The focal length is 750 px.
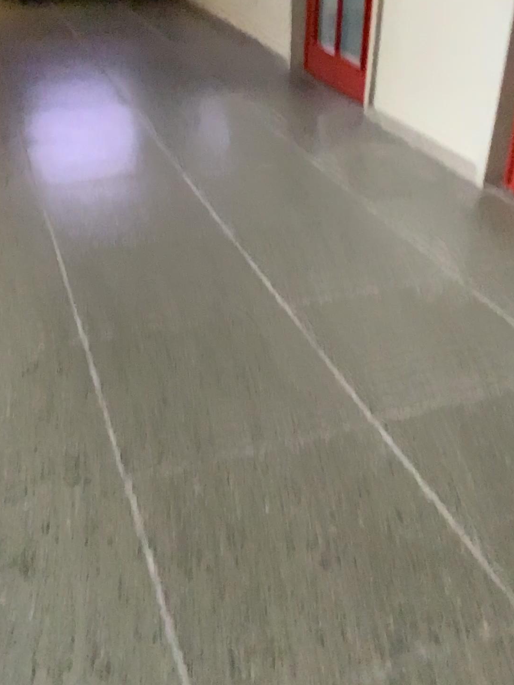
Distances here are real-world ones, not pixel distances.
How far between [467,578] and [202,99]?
3.80m

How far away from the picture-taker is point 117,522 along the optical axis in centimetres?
175

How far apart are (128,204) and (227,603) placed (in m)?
2.12

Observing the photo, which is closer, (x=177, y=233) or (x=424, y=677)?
(x=424, y=677)

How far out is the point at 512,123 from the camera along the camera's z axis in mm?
3348

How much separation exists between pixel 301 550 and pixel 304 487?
0.20 m

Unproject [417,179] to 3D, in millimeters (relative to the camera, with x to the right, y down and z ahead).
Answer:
(780, -788, 3579)

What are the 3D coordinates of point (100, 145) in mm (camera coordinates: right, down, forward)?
(-837, -1054, 3959)

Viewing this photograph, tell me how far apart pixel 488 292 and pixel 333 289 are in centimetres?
56

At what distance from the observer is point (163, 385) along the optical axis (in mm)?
2185

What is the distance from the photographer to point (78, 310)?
2.53 meters

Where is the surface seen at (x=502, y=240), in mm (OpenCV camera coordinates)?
(1008, -420, 3034)

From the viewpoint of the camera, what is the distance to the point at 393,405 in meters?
2.12

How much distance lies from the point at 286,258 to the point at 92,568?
155cm

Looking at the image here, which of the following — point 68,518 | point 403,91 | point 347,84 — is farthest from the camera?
point 347,84

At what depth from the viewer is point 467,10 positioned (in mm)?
3442

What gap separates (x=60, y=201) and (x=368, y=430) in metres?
1.94

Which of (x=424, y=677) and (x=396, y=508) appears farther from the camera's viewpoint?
(x=396, y=508)

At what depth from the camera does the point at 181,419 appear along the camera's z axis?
2.06 meters

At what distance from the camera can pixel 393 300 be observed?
2612 mm

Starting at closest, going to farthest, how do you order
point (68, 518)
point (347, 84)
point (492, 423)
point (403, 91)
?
point (68, 518)
point (492, 423)
point (403, 91)
point (347, 84)

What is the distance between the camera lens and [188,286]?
8.79 feet
